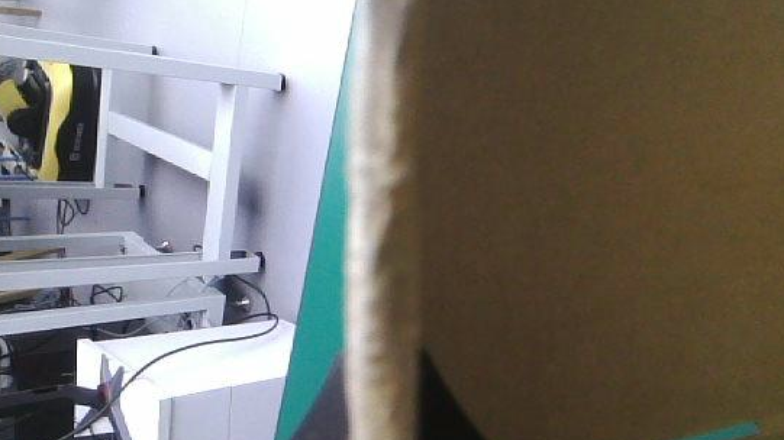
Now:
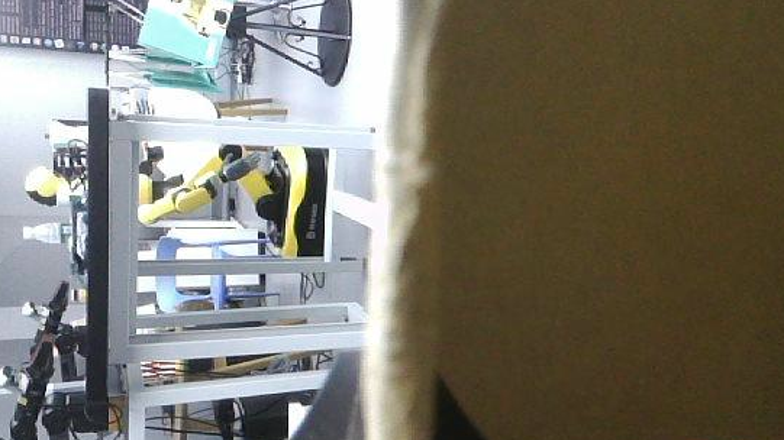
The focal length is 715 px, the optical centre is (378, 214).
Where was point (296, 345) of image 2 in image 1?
[80, 277]
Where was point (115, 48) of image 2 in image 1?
out of view
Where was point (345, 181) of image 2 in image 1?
[120, 101]
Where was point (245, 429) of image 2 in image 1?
[15, 366]
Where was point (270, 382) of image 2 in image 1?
[43, 319]
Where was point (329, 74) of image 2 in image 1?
out of view
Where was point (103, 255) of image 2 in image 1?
out of view
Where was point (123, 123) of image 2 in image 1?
out of view
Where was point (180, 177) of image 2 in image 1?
out of view
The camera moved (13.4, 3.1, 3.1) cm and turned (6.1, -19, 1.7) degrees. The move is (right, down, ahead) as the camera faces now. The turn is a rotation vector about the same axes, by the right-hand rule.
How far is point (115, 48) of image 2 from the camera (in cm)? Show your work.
Match in image 1: out of view, so can't triangulate
Estimated depth ≈ 435.4 cm
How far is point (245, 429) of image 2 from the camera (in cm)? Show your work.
Match in image 1: (15, 366)
Lens distortion: small
With the camera's turn undone = (15, 366) rotated by (-6.1, 19, -1.7) degrees = (278, 435)
Parallax in x = 278 - 245 = 33 px
Pixels from centre = 278 - 378 = -100 px
Depth = (focal length * move right - pixels from centre * move ahead) / parallax = (715 * 13.4 - (-100) * 3.1) / 33 = (9581 - (-310)) / 33 = 9891 / 33 = 299.7 cm
